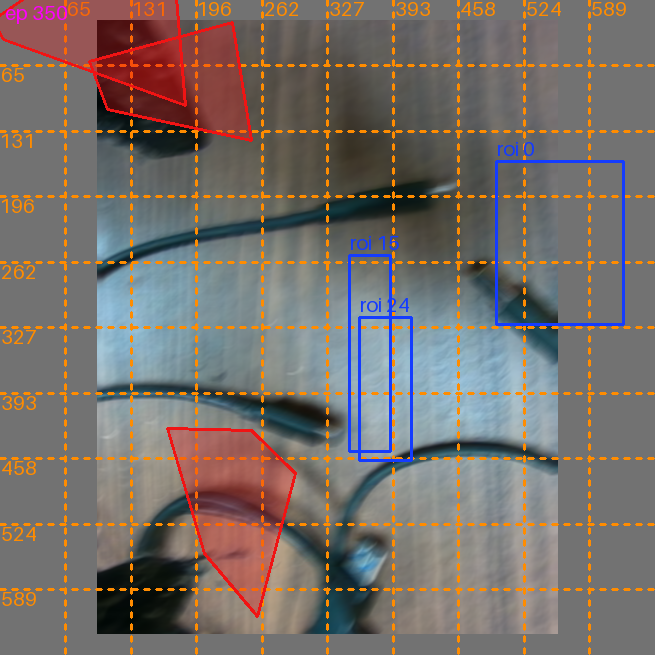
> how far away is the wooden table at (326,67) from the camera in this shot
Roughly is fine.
0.14 metres
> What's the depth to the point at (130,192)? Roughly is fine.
0.16 metres
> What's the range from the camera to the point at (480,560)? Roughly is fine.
0.14 metres
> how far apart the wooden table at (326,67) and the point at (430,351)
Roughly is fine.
0.10 metres
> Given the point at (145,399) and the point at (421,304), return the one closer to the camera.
the point at (421,304)
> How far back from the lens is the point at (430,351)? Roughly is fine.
0.14 metres
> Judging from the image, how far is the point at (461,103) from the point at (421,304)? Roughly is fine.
0.06 metres
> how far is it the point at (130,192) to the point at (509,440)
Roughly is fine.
0.16 metres
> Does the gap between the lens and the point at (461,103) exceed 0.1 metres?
yes
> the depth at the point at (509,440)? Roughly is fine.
0.14 metres
